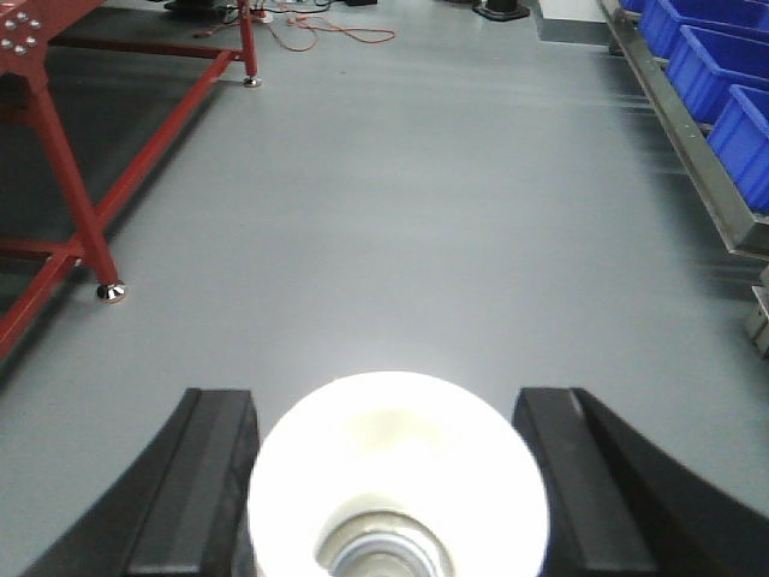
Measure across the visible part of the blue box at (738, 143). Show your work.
True size ~ 28.9 cm
Opposite edges: (738, 85), (738, 189)
Apparent size = 189 - 85 = 104 px
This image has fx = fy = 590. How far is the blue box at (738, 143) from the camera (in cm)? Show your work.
Depth = focal length * true size / apparent size = 590 * 28.9 / 104 = 164.0 cm
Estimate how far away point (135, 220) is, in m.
1.92
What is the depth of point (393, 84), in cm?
267.9
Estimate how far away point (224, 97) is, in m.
2.53
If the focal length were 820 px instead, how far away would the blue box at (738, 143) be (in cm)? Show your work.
Depth = focal length * true size / apparent size = 820 * 28.9 / 104 = 227.9 cm
